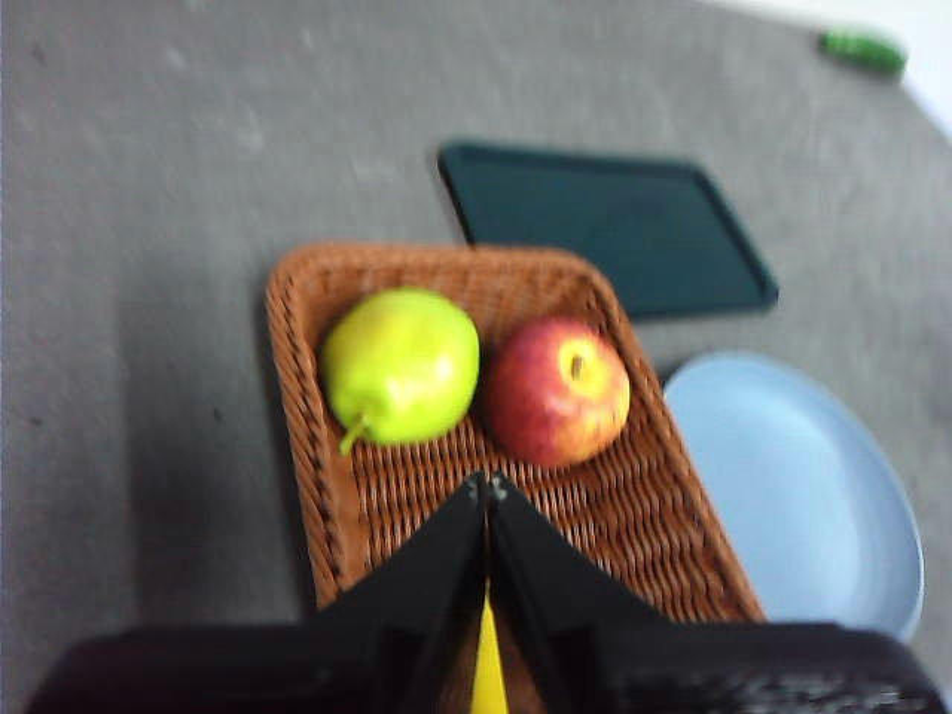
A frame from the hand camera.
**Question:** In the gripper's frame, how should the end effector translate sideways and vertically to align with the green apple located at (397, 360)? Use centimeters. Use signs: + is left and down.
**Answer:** [+3.9, +3.2]

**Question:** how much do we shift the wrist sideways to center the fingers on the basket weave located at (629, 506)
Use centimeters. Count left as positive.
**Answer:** -7.5

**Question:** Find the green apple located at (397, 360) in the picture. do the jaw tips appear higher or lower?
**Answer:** lower

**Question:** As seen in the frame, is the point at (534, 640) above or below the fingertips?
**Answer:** below

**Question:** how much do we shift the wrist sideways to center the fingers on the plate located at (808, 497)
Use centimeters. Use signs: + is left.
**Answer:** -21.6

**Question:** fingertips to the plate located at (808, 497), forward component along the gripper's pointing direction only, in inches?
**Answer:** 11.1

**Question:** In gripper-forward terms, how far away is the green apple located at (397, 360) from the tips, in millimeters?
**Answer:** 158

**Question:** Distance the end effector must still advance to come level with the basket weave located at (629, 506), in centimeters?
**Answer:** 19.3

